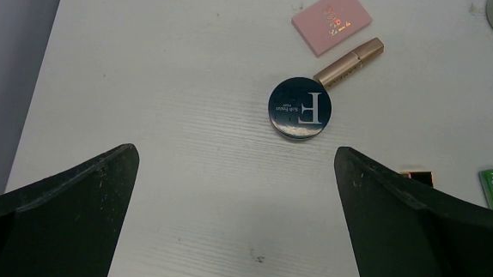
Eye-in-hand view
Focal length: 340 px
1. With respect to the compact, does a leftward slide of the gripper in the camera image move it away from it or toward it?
away from it
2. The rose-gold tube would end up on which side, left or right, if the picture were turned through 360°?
right
